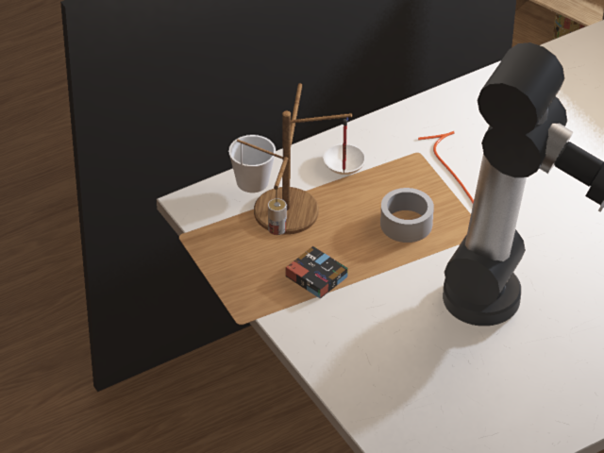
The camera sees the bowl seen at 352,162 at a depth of 4.27 m.
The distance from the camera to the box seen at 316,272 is 4.03 m.
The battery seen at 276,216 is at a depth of 3.98 m.
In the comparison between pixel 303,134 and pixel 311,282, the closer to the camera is pixel 311,282.
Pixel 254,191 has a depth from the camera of 4.16 m.
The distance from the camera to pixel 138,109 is 4.51 m.
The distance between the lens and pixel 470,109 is 4.39 m.
